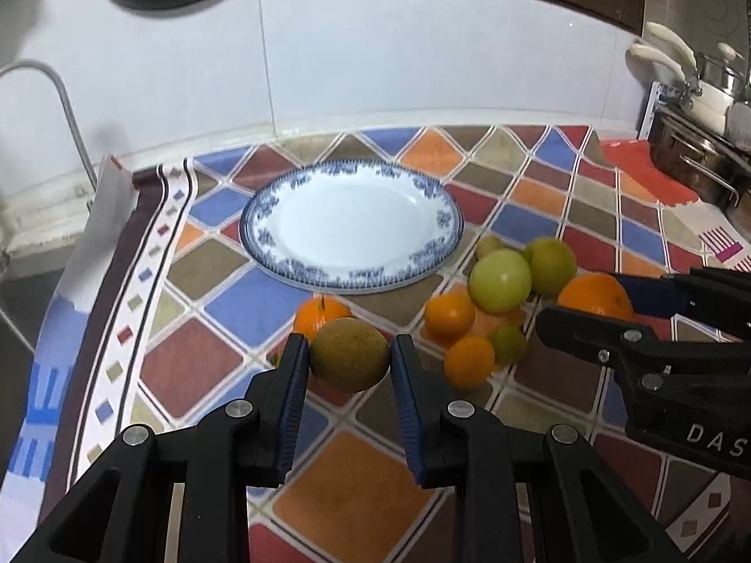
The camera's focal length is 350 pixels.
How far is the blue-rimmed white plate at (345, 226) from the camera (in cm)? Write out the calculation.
True span ≈ 21.5 cm
Edge pixels: (240, 226), (463, 226)
Apparent span = 463 - 240 = 223 px
Depth = focal length * true span / apparent span = 350 * 21.5 / 223 = 33.7 cm
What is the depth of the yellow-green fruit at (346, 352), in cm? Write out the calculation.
True span ≈ 2.7 cm
Edge pixels: (317, 333), (382, 377)
Apparent span = sqrt((382 - 317)^2 + (377 - 333)^2) = 78 px
Depth = focal length * true span / apparent span = 350 * 2.7 / 78 = 12.1 cm
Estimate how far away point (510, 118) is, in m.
0.468
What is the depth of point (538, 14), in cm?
36.7
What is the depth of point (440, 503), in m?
0.153
